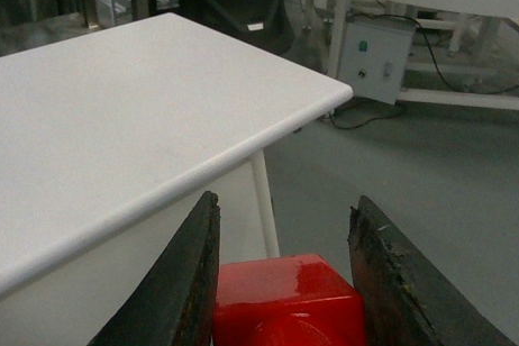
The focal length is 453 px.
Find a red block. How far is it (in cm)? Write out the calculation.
Pixel: (287, 314)
Endpoints: (214, 312), (364, 312)
Span in pixels = 364 - 214 = 150 px
Real span ≈ 2.8 cm
Distance from the camera = focal length · real span / span in pixels = 453 · 2.8 / 150 = 8.5 cm
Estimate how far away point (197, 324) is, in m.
0.076
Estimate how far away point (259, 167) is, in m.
0.830
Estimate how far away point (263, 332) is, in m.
0.080
